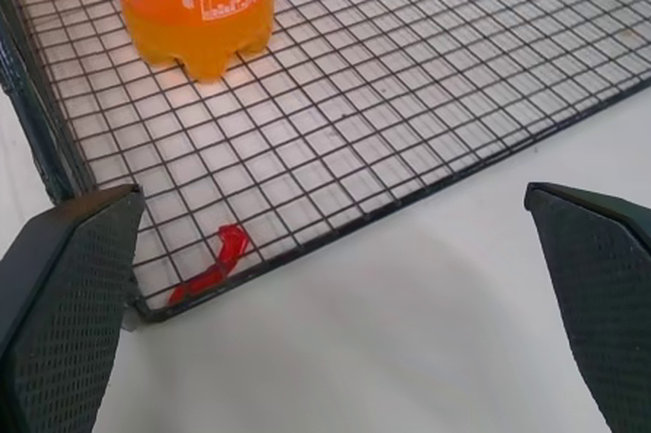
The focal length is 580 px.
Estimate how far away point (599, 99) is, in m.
0.230
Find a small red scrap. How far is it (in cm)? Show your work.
Position in the image: (232, 236)
Edges: (191, 296), (242, 227)
Apparent size = √((242 − 191)² + (296 − 227)²) = 86 px
Real size ≈ 2.8 cm
Distance from the camera = focal length × real size / apparent size = 580 × 2.8 / 86 = 18.9 cm
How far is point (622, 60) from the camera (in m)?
0.245
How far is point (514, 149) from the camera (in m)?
0.213
